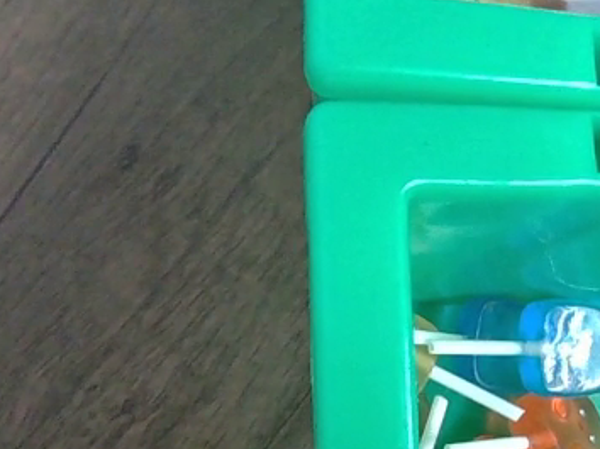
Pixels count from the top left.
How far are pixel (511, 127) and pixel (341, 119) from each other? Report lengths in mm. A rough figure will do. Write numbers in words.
Nineteen millimetres
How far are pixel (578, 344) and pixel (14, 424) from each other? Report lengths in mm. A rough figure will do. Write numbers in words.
One hundred thirteen millimetres
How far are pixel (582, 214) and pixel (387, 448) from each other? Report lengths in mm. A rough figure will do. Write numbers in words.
Thirty-nine millimetres
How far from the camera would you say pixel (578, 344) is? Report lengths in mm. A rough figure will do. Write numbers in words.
One hundred twenty-three millimetres
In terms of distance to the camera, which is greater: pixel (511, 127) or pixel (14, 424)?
Pixel (14, 424)
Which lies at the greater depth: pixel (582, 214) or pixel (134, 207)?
Pixel (134, 207)
